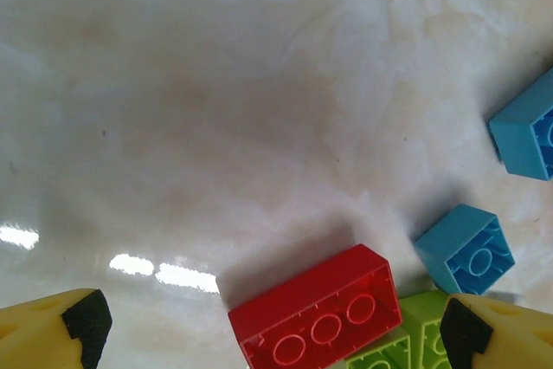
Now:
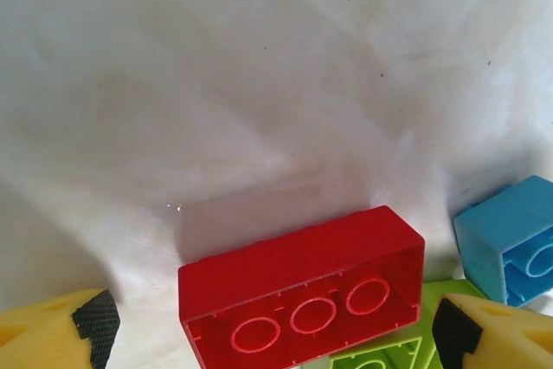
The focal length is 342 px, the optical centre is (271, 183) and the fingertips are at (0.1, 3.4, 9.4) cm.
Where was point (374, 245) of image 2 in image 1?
[356, 271]
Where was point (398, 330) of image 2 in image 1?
[390, 332]
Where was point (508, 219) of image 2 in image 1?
[447, 237]
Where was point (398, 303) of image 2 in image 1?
[384, 310]
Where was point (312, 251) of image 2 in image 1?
[316, 283]
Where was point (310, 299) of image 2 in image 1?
[321, 316]
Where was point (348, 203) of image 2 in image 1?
[335, 247]
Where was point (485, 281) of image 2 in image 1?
[446, 285]
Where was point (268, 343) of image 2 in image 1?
[299, 355]
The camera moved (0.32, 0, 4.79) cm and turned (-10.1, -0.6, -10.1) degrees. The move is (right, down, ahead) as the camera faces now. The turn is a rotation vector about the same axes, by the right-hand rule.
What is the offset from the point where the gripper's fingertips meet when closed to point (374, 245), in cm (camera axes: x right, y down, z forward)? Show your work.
In image 1: (356, 271)
Lens distortion: small
Corrected for the turn = (356, 271) rotated by (10.1, 0.6, 10.1) degrees = (346, 223)
Shift in x = 346 - 374 = -28 px
Pixels from centre = 346 - 271 = 75 px
Depth = (focal length * move right - pixels from centre * move ahead) / shift = (342 * 0.32 - 75 * 4.79) / (-28) = (109.44 - 359.25) / (-28) = -249.81 / (-28) = 8.9 cm
Right of the camera = (x - centre x) * depth / focal length = (374 - 271) * 8.9 / 342 = 2.7 cm
Down from the camera = (y - centre y) * depth / focal length = (245 - 183) * 8.9 / 342 = 1.6 cm
From the fingertips = (right, down, depth) - fingertips = (2.7, 1.6, 8.9) - (0.1, 3.4, 9.4) = (2.6, -1.8, -0.5) cm
Between the fingers? no
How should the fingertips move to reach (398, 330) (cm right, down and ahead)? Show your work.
In image 1: (390, 332)
Lens distortion: small
Corrected for the turn = (390, 332) rotated by (10.1, 0.6, 10.1) degrees = (365, 283)
Shift in y = 283 - 330 = -47 px
Pixels from centre = 283 - 183 = 100 px
Depth = (focal length * move down - pixels from centre * move ahead) / shift = (342 * 0 - 100 * 4.79) / (-47) = (0 - 479) / (-47) = -479 / (-47) = 10.2 cm
Right of the camera = (x - centre x) * depth / focal length = (398 - 271) * 10.2 / 342 = 3.8 cm
Down from the camera = (y - centre y) * depth / focal length = (330 - 183) * 10.2 / 342 = 4.4 cm
From the fingertips = (right, down, depth) - fingertips = (3.8, 4.4, 10.2) - (0.1, 3.4, 9.4) = (3.7, 1.0, 0.8) cm
Between the fingers? maybe
